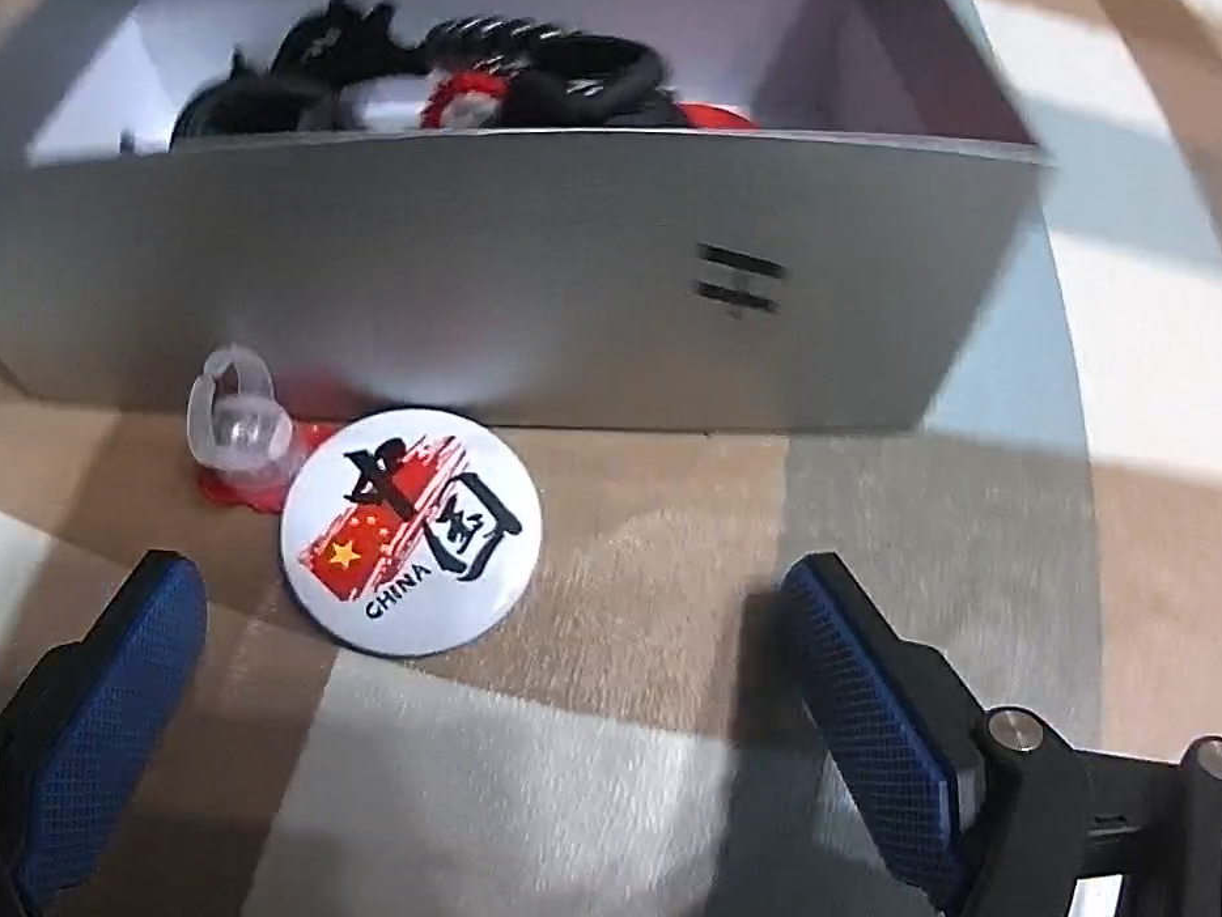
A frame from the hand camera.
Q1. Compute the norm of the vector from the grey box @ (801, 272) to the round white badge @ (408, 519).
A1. About 7.0cm, straight-line.

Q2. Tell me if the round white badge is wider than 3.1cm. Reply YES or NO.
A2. YES.

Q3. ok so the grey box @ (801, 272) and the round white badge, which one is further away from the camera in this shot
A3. It's the round white badge.

